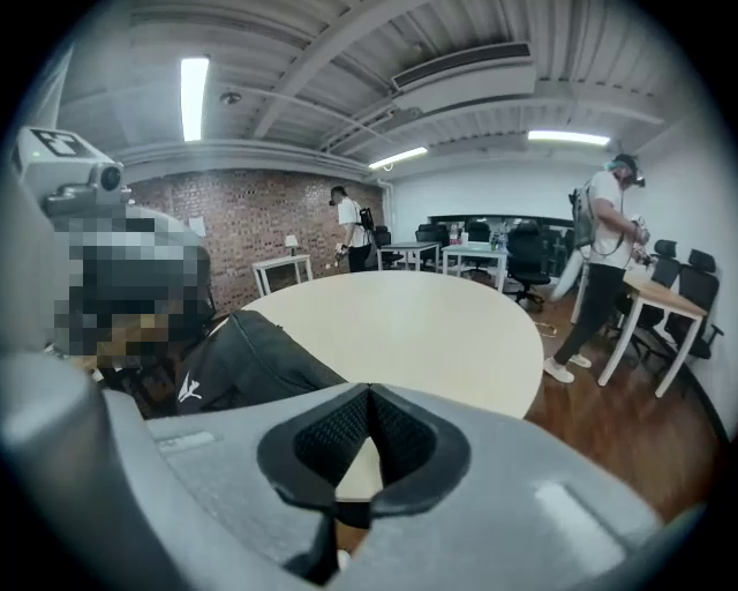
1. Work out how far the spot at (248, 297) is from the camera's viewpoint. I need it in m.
Around 2.64 metres.
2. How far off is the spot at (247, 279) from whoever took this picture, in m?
2.58 metres from the camera.
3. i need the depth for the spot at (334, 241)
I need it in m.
About 3.82 metres.
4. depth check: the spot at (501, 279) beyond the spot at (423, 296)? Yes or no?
yes
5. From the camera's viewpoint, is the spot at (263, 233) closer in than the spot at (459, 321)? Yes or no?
no
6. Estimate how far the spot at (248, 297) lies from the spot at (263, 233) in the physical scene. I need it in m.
About 1.13 metres, straight-line.
